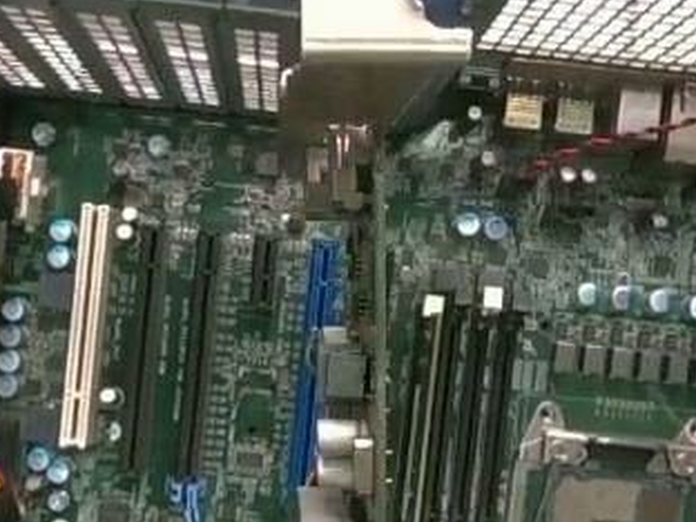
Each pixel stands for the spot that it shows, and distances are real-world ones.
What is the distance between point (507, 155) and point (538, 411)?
0.094m

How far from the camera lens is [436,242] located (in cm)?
32.6

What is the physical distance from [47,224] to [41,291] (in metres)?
0.025

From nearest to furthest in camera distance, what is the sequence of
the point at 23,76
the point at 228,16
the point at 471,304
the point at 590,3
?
the point at 228,16 < the point at 590,3 < the point at 23,76 < the point at 471,304

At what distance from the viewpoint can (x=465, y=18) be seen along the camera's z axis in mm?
223

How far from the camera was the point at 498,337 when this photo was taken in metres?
0.318

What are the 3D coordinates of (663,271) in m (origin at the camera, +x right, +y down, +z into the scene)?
(0.115, 0.004, 0.332)

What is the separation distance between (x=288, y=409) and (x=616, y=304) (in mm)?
124

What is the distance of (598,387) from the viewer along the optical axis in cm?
32.6

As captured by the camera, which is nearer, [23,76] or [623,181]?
[23,76]

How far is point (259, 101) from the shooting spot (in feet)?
0.994

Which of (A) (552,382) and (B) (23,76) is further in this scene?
(A) (552,382)

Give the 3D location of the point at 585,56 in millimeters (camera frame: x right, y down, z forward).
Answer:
(74, -63, 290)

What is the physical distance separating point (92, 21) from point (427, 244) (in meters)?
0.145

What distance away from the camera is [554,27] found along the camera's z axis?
0.883 feet

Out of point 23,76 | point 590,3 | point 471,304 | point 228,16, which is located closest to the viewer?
point 228,16

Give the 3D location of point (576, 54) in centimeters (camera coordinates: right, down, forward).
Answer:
(7.1, -6.4, 28.8)

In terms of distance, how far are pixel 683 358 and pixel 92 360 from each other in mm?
211

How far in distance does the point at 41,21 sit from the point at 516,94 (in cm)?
16.0

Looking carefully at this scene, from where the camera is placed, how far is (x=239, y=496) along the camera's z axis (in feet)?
1.023

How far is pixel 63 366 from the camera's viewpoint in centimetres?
31.0

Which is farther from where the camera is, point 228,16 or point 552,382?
point 552,382

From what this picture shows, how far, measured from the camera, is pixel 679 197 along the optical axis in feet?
1.099
